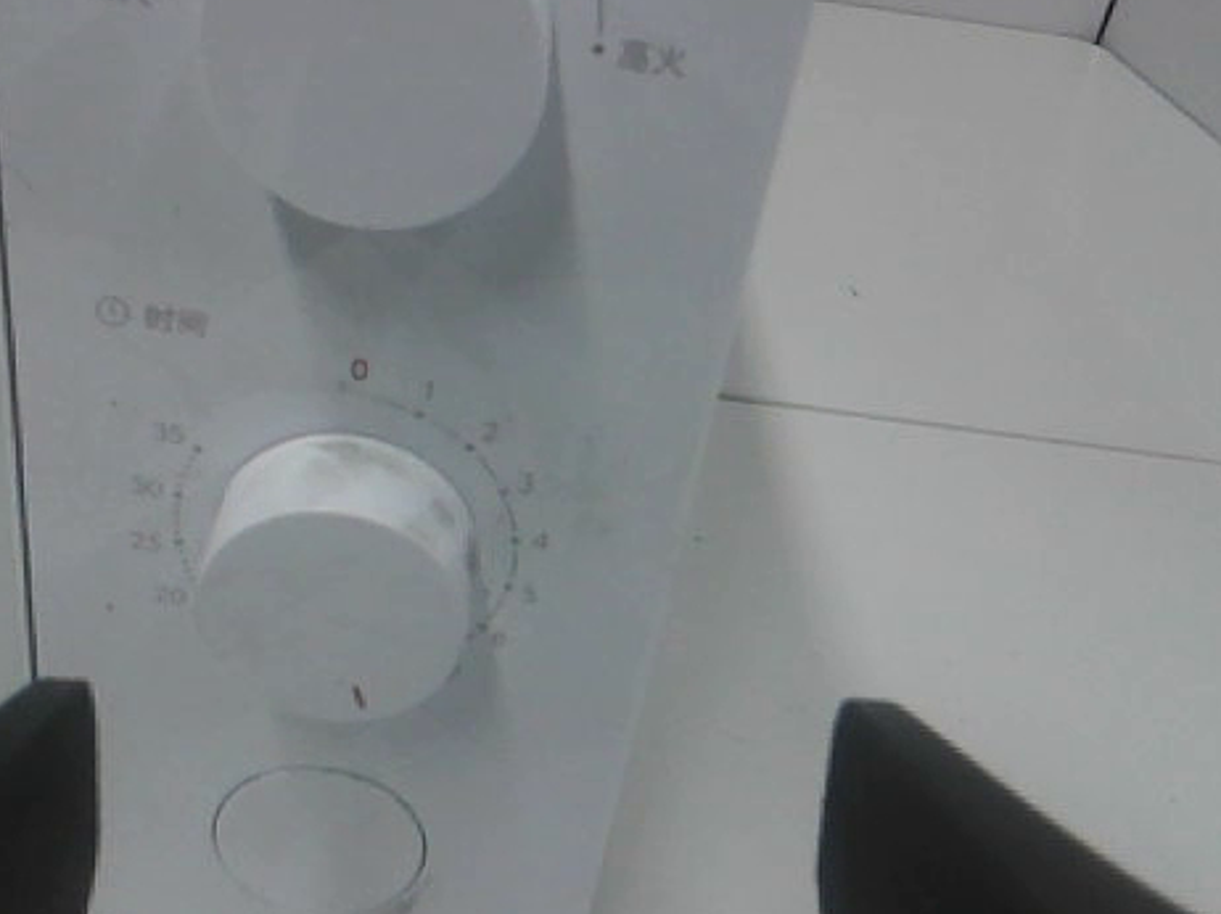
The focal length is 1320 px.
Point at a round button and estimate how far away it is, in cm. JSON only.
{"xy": [318, 843], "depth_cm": 22.0}
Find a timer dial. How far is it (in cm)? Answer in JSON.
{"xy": [339, 582], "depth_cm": 17.1}
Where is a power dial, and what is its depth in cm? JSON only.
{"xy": [376, 35], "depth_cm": 13.7}
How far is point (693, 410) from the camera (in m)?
0.175
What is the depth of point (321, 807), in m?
0.215
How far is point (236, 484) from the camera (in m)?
0.180
